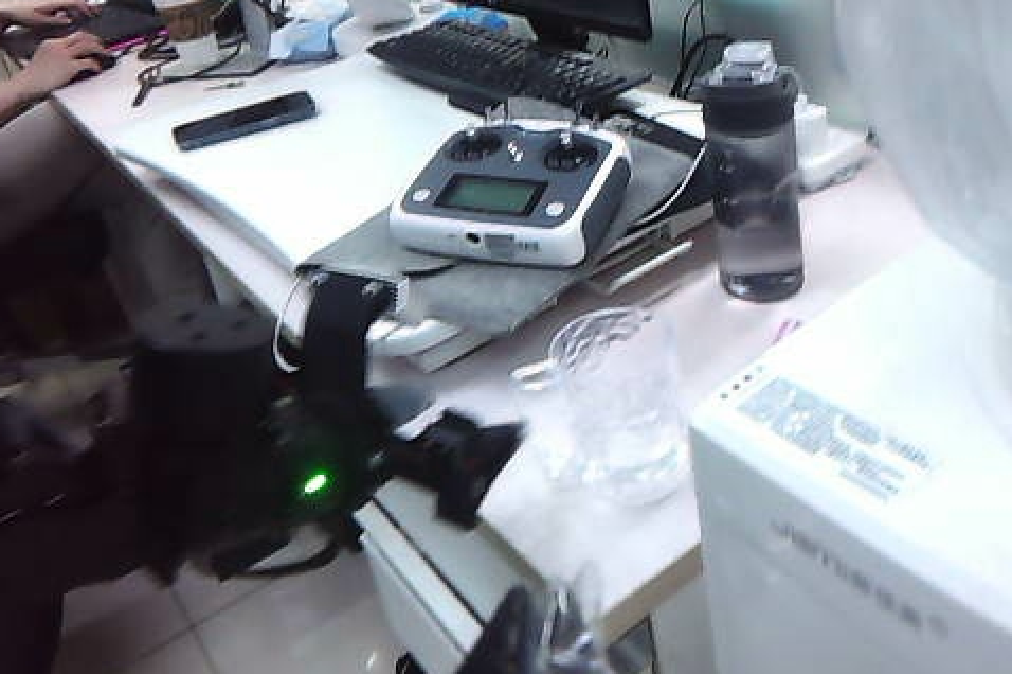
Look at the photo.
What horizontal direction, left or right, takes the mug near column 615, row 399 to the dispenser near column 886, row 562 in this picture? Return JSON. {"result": "right"}
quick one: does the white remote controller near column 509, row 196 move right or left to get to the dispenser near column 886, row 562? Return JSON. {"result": "right"}
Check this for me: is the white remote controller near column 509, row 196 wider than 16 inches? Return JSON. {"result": false}
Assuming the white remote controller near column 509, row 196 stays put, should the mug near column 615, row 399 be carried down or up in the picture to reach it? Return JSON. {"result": "up"}
